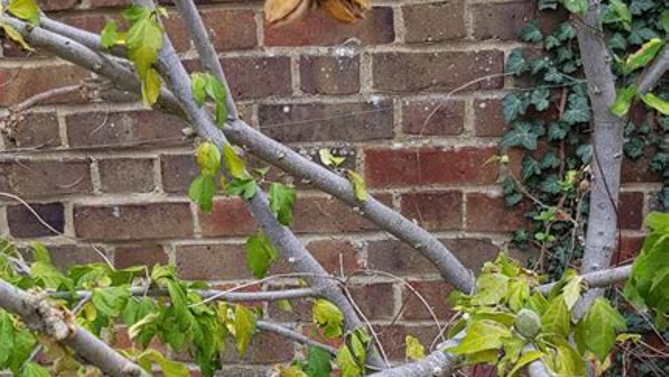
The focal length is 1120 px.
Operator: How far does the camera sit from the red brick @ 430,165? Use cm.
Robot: ~180.9 cm
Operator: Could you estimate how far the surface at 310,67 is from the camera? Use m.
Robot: ~1.785 m
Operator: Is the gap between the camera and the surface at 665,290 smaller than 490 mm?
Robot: No
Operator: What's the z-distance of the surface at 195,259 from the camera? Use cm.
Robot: ~189.8 cm
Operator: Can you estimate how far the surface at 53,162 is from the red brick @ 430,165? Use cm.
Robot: ~63.0 cm
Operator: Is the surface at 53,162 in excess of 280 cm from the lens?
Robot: No
